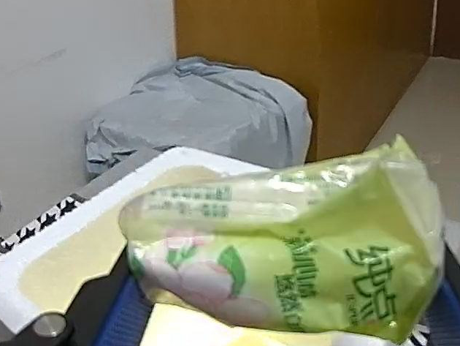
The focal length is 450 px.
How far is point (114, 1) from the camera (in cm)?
133.5
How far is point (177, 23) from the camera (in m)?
1.63
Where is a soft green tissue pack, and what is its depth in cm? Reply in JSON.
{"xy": [293, 249], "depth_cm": 9.1}
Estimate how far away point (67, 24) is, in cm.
118.5
